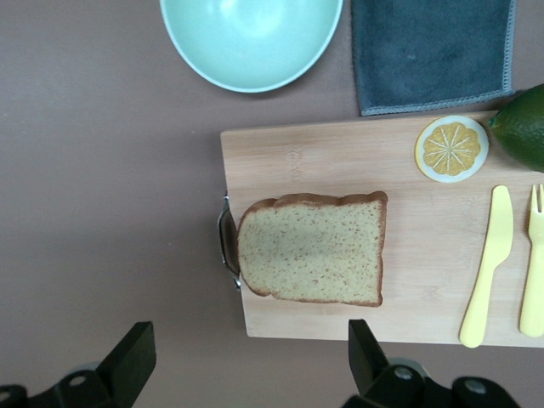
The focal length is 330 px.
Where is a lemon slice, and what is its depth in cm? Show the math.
Position in the image: (452, 146)
Endpoints: (416, 149), (488, 149)
Size in pixels = 488 - 416 = 72 px
True size ~ 5.8 cm
Distance from the camera = focal length * true size / size in pixels = 330 * 5.8 / 72 = 26.6 cm
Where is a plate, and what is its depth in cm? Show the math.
Position in the image: (250, 46)
Endpoints: (175, 46), (326, 46)
Size in pixels = 326 - 175 = 151 px
True size ~ 11.5 cm
Distance from the camera = focal length * true size / size in pixels = 330 * 11.5 / 151 = 25.1 cm
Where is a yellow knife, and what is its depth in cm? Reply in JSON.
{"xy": [497, 246], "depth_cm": 30.2}
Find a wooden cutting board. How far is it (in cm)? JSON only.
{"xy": [437, 220], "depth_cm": 30.5}
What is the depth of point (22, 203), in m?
0.38
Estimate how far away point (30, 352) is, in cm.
46.7
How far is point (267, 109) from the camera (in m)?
0.30
